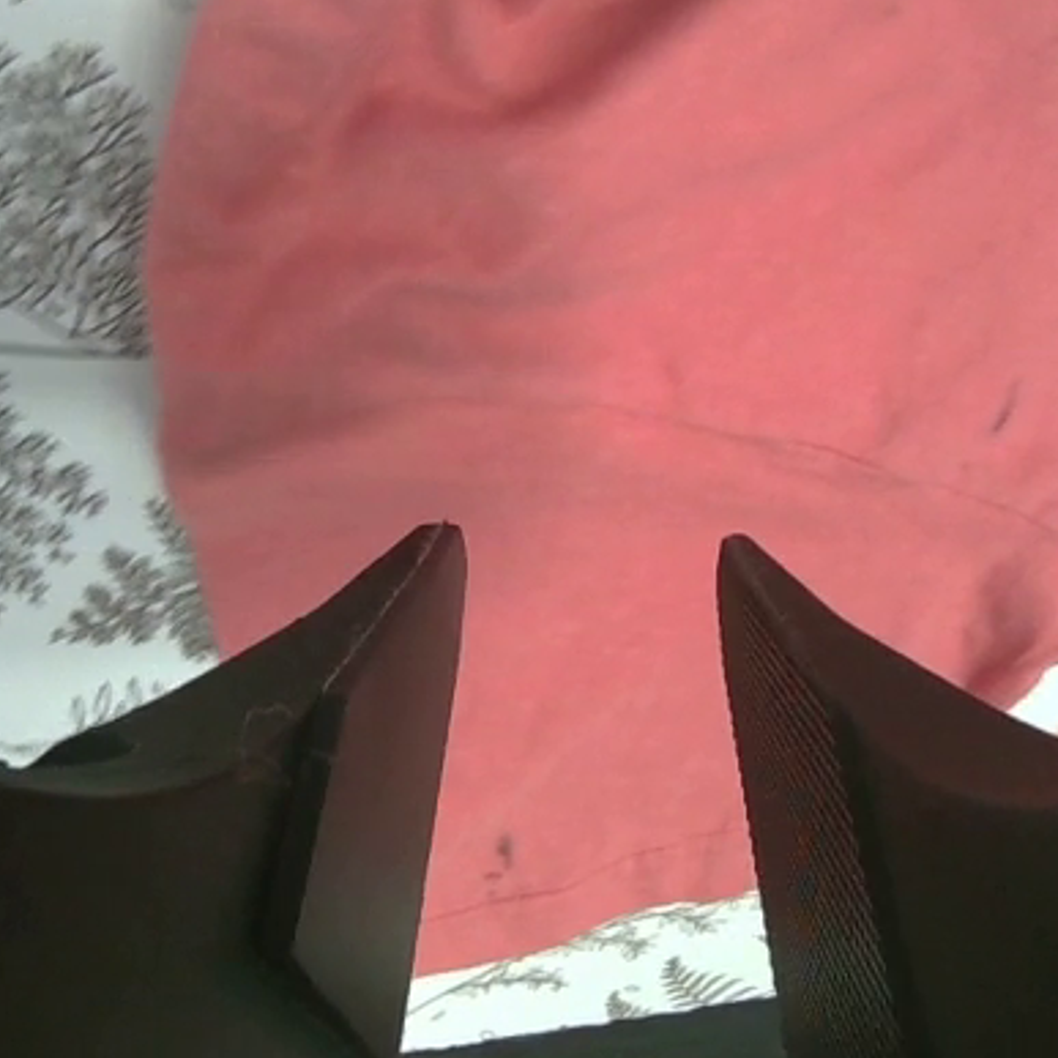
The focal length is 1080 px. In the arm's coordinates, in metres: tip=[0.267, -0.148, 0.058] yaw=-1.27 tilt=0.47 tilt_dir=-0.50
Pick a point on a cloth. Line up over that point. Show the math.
Cloth: at (930, 176)
Spot straight below the gripper: (495, 399)
Offset right in the image ≈ 0.079 m
Offset up in the image ≈ 0.033 m
Image right, in the arm's axes = (cos(yaw), sin(yaw)) = (cos(-1.27), sin(-1.27)) = (0.296, -0.955)
Image up, in the arm's axes = (-sin(yaw), cos(yaw)) = (0.955, 0.296)
Move = offset right * image right + offset up * image up = 0.079 * (0.296, -0.955) + 0.033 * (0.955, 0.296) = (0.055, -0.066) m
New position = tip + move = (0.267, -0.148) + (0.055, -0.066) = (0.322, -0.214) m
Length of the move = sqrt(0.055^2 + (-0.066)^2) = 0.086 m
Lined up before the move (within 0.02 m)? 0.086 >= 0.02, so no
